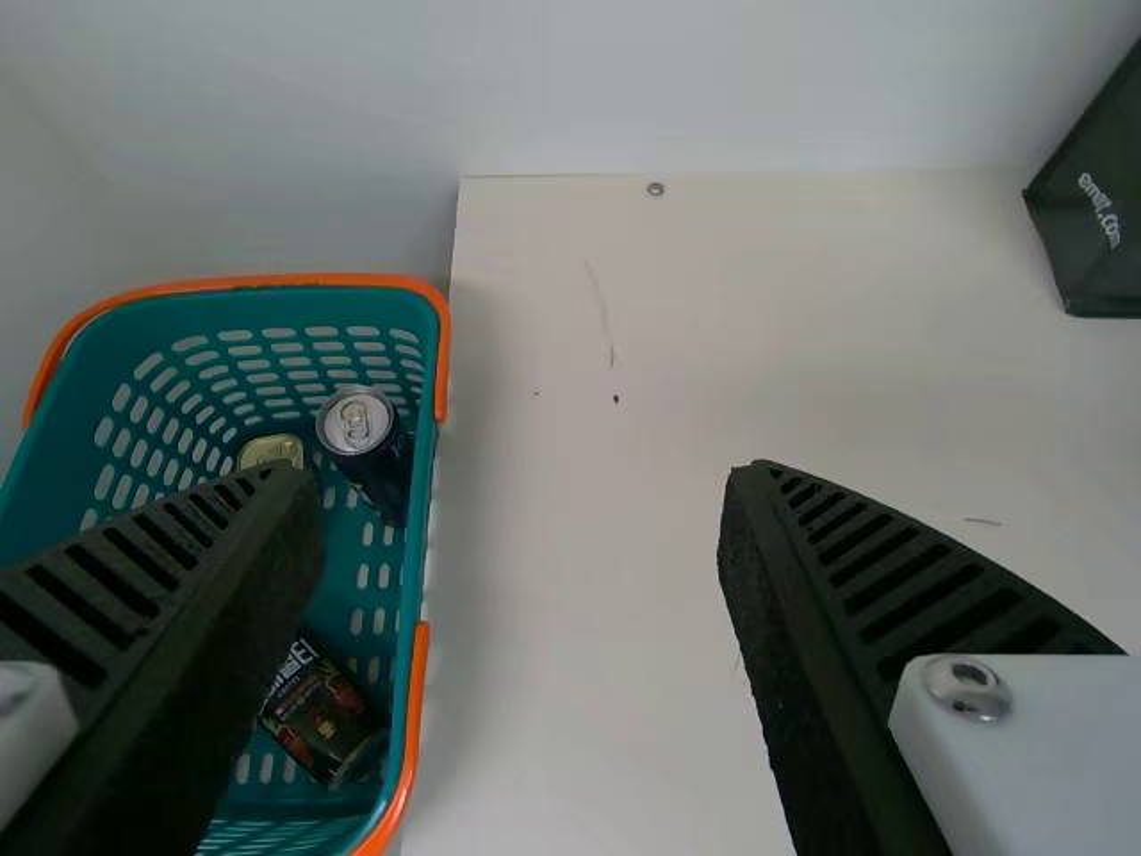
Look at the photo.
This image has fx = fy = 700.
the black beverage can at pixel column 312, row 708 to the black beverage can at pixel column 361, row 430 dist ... 7.7 in
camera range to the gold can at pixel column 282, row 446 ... 23.5 in
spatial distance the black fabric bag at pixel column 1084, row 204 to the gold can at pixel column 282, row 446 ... 26.0 in
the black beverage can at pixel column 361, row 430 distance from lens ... 19.1 in
